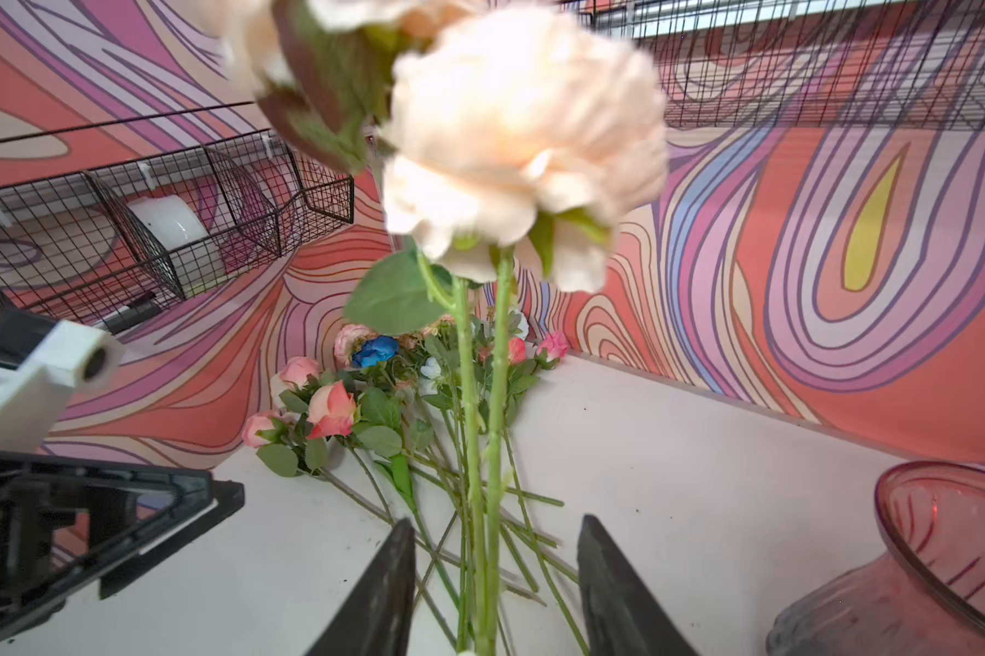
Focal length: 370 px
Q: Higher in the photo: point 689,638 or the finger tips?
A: the finger tips
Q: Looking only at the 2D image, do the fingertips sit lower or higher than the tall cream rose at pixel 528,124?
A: lower
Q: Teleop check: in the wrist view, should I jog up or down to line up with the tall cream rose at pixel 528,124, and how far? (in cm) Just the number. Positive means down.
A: -8.8
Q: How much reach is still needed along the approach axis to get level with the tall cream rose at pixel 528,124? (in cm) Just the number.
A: 1.7
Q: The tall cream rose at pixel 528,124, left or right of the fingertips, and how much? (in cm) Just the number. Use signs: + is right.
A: +0.9
